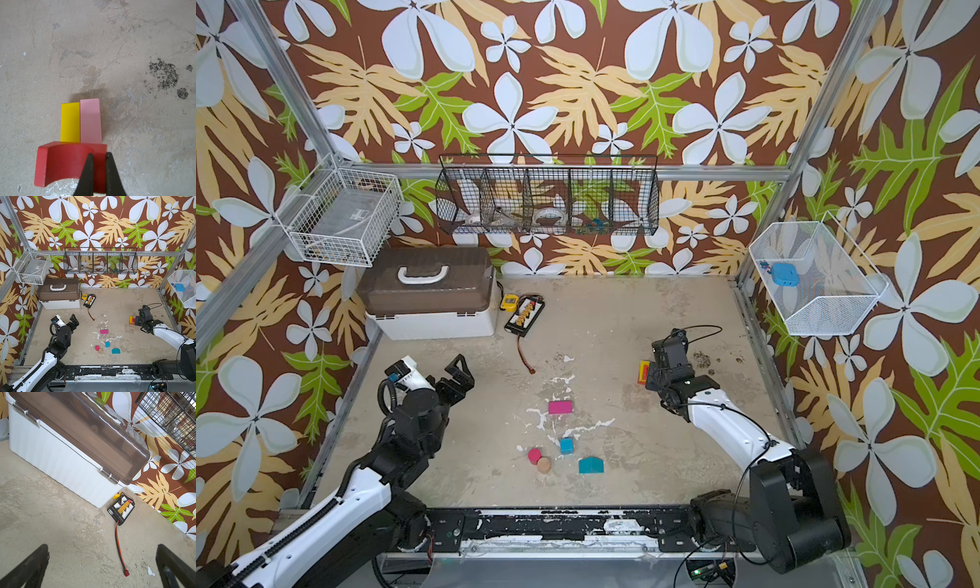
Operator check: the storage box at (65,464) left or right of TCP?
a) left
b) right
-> a
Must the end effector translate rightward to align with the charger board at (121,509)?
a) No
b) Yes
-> b
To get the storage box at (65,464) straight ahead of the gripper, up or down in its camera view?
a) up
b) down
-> a
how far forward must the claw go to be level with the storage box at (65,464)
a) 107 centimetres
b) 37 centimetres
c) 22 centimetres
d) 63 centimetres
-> c
